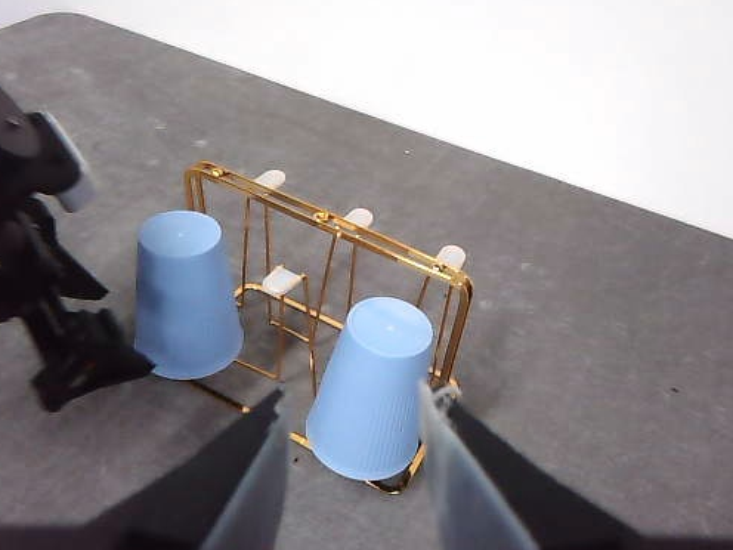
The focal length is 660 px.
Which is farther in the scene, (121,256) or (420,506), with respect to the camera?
(121,256)

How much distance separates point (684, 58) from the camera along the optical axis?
0.692 m

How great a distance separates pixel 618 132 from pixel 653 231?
12.1 centimetres

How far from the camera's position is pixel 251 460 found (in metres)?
0.097

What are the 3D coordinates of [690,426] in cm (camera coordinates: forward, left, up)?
(56.3, -27.3, -12.8)

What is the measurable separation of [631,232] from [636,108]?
0.453 feet

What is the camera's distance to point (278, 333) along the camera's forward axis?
1.921 ft

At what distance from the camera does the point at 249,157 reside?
2.584ft

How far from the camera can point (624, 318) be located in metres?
0.654

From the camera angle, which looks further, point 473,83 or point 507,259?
point 473,83

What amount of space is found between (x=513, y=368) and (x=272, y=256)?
0.259 metres

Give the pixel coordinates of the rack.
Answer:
[327,241]

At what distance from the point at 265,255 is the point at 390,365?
295 mm

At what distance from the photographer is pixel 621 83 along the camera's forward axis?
0.734 metres

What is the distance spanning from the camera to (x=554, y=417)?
556mm

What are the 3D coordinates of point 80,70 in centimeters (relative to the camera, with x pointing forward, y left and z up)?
(89.7, 38.2, 27.4)

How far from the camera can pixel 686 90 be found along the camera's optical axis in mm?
709
